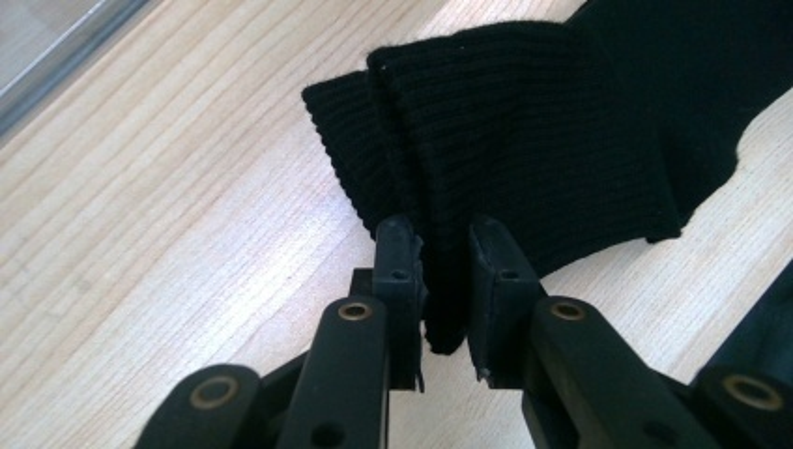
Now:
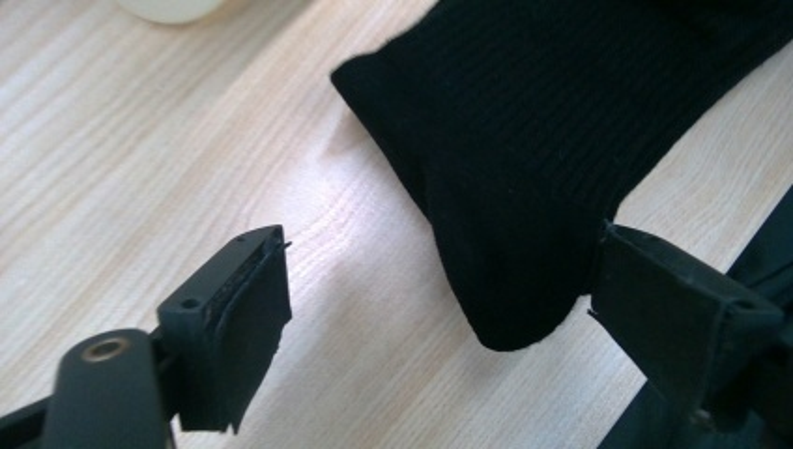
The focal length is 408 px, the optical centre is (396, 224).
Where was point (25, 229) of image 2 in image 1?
[267, 127]
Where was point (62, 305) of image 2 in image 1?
[303, 191]
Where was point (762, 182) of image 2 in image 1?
out of view
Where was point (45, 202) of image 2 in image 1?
[283, 106]
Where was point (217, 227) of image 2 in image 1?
hidden
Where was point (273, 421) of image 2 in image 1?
hidden
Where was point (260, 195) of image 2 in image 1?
hidden
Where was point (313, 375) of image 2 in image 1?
hidden
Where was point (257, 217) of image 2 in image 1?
hidden
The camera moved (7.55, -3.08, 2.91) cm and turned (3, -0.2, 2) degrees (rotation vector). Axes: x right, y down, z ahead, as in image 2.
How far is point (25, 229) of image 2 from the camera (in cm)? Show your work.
Same point in image 1: (267, 127)
Lens distortion: small
Without the rotation = (267, 127) rotated by (-3, 0.2, -2) degrees = (267, 154)
Shift in x = 267 - 25 = 242 px
Pixels from centre = 267 - 396 = -129 px
Depth = (focal length * move right - pixels from centre * move ahead) / shift = (408 * 7.55 - (-129) * 2.91) / 242 = (3080.4 - (-375.39)) / 242 = 3455.79 / 242 = 14.3 cm
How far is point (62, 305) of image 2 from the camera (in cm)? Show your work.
Same point in image 1: (303, 191)
Lens distortion: small
Without the rotation = (303, 191) rotated by (-3, 0.2, -2) degrees = (304, 216)
Shift in x = 304 - 62 = 242 px
Pixels from centre = 304 - 396 = -92 px
Depth = (focal length * move right - pixels from centre * move ahead) / shift = (408 * 7.55 - (-92) * 2.91) / 242 = (3080.4 - (-267.72)) / 242 = 3348.12 / 242 = 13.8 cm
